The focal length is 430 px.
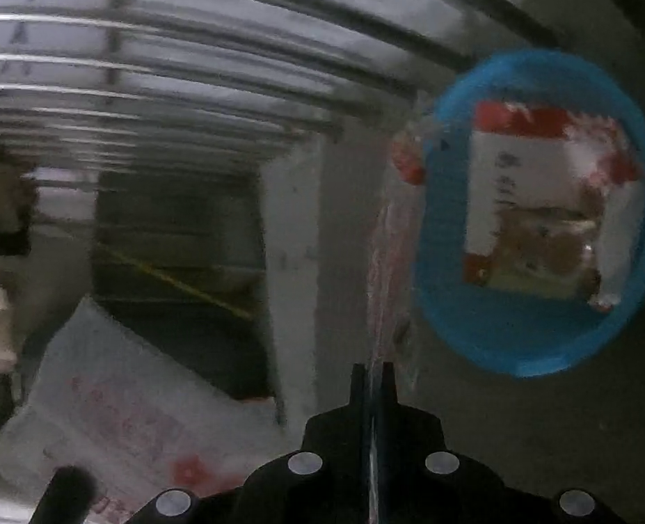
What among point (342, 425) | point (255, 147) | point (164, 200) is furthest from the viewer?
point (164, 200)

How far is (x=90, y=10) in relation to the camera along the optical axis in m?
0.570

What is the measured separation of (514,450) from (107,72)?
3.554ft

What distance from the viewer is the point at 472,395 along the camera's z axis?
1.892 ft

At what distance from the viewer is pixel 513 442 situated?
50.1 cm

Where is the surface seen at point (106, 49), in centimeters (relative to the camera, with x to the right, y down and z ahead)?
(-47.1, -44.5, 73.7)

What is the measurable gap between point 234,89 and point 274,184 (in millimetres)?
464

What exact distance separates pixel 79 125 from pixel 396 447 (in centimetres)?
130.2

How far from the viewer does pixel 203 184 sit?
162.8cm

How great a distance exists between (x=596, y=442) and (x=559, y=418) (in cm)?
6.2

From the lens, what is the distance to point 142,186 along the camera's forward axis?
1.598 m

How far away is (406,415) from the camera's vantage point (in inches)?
3.85

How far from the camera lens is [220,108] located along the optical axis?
1.018 meters

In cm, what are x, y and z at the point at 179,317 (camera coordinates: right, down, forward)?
(-46.9, 17.7, 133.2)

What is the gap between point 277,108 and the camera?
1041 mm

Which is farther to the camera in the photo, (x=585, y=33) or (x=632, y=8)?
(x=585, y=33)

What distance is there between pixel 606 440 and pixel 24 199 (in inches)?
48.34

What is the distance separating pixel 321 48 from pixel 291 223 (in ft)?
1.749

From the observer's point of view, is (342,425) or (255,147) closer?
(342,425)

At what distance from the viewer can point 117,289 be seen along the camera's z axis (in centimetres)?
151.9

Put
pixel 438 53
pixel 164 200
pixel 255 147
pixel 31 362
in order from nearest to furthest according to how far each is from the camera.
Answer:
pixel 438 53 → pixel 31 362 → pixel 255 147 → pixel 164 200

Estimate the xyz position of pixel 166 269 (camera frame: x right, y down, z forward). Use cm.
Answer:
(-60.9, 2.6, 158.5)

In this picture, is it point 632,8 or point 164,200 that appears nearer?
point 632,8
